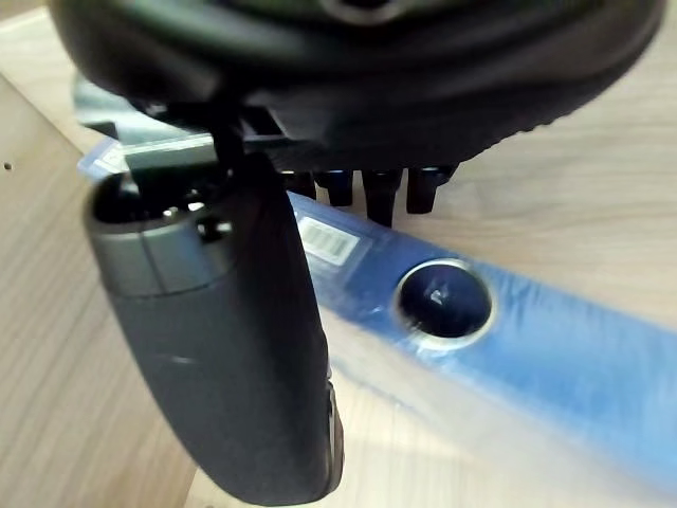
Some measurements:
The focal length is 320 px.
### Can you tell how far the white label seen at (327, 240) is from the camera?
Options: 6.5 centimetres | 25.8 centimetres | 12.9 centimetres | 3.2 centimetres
12.9 centimetres

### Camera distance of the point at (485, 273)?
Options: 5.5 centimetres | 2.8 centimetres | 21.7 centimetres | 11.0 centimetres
11.0 centimetres

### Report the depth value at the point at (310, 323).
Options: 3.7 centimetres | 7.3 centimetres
7.3 centimetres

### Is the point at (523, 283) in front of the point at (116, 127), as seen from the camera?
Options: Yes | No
No

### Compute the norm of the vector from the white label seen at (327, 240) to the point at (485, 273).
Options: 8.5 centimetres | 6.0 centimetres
6.0 centimetres

